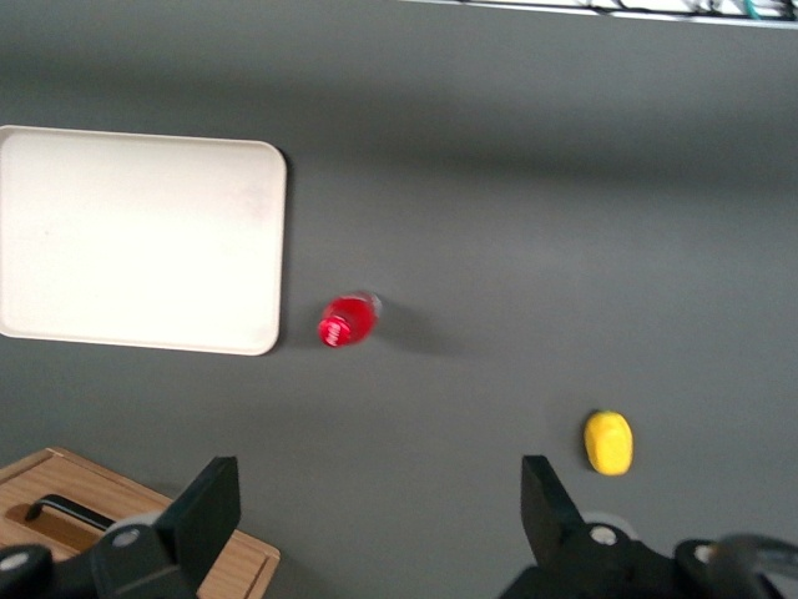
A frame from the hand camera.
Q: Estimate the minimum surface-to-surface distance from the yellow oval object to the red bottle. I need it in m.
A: about 0.291m
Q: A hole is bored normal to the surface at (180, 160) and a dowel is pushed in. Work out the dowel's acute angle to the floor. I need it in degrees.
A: about 89 deg
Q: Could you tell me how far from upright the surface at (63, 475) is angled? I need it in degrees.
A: about 0 deg
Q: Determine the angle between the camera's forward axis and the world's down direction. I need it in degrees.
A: about 5 deg
